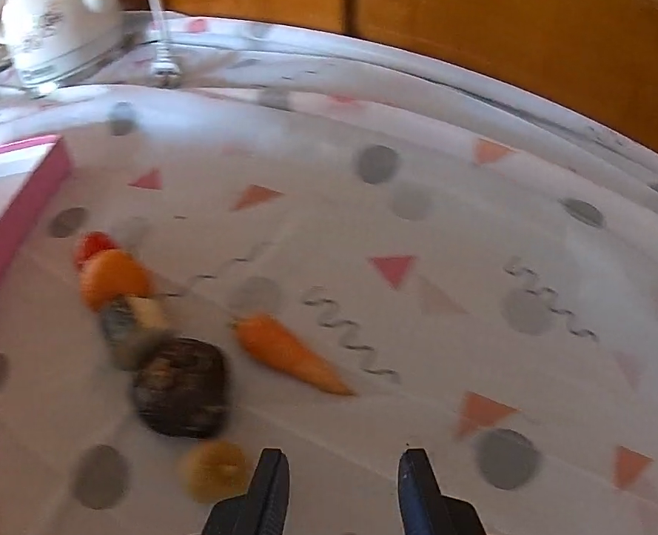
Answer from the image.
* **point (391, 109) depth (from camera):** 29.9 cm
* **nearer to lens (point (127, 140) / point (392, 443)):** Point (392, 443)
* **closer one (point (557, 17), point (122, 346)):** Point (122, 346)
* **point (377, 158) distance from viewpoint:** 30.2 cm
* **range to point (403, 365):** 21.4 cm
